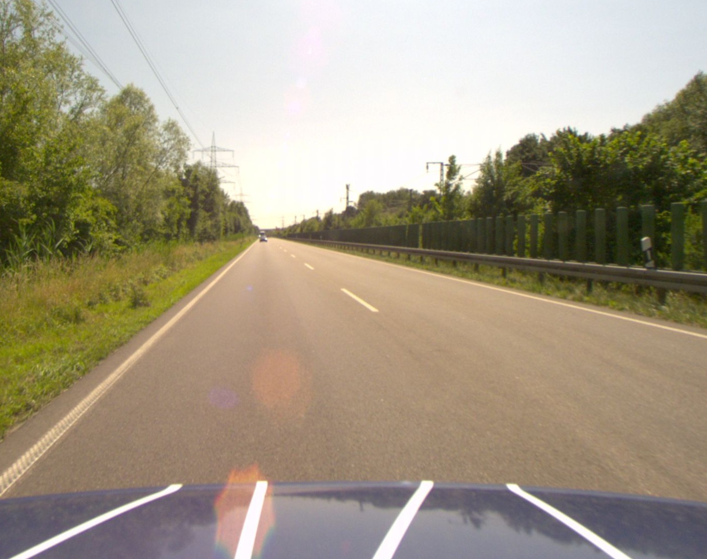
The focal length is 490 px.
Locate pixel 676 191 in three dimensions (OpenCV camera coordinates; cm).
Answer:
(829, -242, 1470)

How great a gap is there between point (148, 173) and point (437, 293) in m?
16.7

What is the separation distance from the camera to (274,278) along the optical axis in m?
17.9

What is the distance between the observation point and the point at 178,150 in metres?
28.1

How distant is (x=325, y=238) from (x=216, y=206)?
571 inches

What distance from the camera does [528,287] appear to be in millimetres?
13737

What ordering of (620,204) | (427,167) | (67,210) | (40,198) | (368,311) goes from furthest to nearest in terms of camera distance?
(427,167)
(620,204)
(67,210)
(40,198)
(368,311)

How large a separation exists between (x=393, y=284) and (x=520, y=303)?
4637mm

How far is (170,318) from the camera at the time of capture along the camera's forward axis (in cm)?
953

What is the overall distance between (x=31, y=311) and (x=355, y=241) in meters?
33.3

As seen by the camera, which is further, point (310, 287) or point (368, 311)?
point (310, 287)

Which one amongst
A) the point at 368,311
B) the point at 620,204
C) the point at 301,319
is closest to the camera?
the point at 301,319

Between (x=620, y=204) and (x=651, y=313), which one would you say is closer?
(x=651, y=313)

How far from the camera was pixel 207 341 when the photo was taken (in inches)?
295

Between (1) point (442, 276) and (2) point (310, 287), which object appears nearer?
(2) point (310, 287)

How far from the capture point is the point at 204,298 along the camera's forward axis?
41.9ft

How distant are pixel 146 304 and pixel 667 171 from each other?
583 inches

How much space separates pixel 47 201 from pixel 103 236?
174 inches

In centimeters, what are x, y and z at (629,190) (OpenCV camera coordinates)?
(763, -263, 1558)

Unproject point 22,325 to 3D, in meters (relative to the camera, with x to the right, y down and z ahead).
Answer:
(-5.77, 0.84, 7.67)

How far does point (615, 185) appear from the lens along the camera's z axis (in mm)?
15398

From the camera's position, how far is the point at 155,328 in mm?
8464

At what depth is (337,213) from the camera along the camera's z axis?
78218 mm
